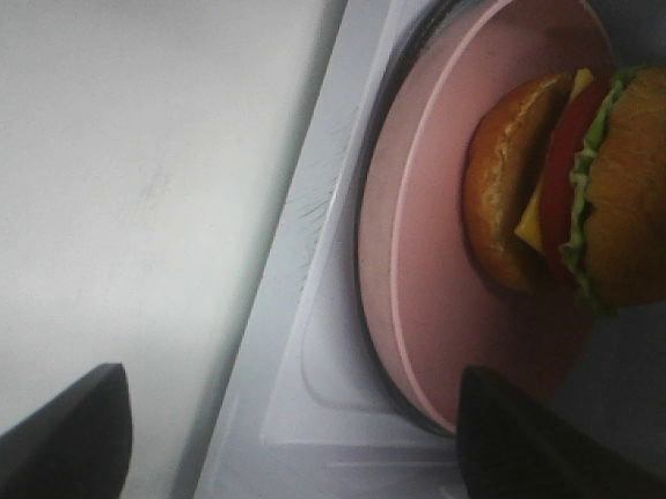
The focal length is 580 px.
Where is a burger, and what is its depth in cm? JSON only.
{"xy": [564, 184], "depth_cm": 24.3}
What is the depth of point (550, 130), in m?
0.274
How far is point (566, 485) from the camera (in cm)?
8.2
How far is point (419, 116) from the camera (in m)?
0.199
